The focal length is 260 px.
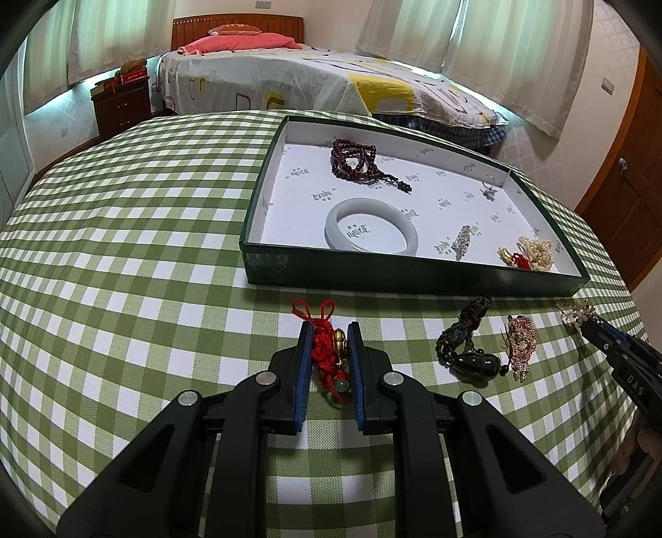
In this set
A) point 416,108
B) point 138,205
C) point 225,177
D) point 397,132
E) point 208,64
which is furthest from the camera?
point 208,64

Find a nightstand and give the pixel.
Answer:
(120, 104)

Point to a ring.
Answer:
(489, 187)

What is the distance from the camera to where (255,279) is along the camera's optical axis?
0.466ft

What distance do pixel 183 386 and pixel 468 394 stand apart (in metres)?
0.12

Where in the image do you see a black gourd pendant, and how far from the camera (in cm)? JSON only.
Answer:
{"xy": [470, 356], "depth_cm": 12.4}

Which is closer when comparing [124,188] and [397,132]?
[124,188]

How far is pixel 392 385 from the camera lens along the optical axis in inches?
2.82

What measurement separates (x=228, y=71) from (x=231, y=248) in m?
0.85

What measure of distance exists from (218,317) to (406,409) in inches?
4.24

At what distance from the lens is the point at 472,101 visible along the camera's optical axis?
40.04 inches

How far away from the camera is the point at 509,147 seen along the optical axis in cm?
125.0

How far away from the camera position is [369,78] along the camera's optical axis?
426mm

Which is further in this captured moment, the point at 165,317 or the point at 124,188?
the point at 124,188

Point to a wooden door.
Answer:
[625,199]

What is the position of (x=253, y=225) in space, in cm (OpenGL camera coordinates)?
(-4.5, 2.4, -14.2)

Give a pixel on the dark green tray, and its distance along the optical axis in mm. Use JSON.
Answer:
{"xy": [372, 271], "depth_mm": 138}

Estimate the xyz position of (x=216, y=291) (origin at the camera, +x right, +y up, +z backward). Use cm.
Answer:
(-6.7, -1.4, -13.9)

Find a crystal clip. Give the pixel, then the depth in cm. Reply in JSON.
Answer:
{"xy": [462, 238], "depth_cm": 19.8}

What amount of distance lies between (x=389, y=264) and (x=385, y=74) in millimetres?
737

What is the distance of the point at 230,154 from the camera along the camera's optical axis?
24.4cm

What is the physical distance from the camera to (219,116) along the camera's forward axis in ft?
1.02

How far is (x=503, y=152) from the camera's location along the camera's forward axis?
1300 millimetres
